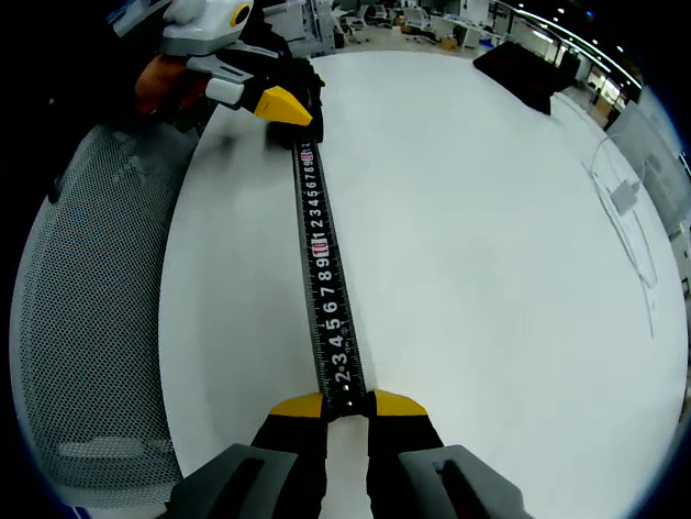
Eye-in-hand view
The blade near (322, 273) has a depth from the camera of 13.1 cm.
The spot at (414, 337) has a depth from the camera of 13.7 cm.
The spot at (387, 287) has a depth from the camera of 15.2 cm.
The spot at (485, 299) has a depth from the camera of 14.2 cm.
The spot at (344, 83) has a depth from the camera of 28.2 cm.
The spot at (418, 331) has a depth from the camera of 13.8 cm.
